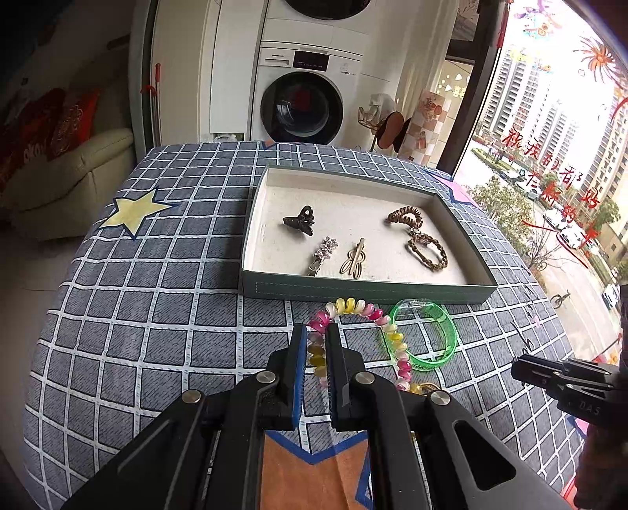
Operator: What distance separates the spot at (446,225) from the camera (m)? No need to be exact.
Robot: 0.34 meters
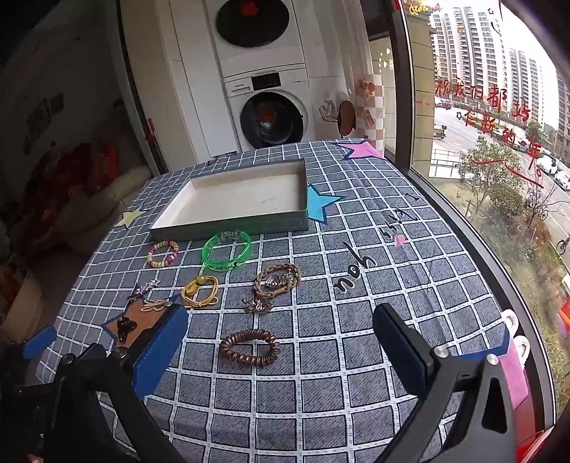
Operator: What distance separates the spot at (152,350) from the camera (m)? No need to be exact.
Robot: 0.07 meters
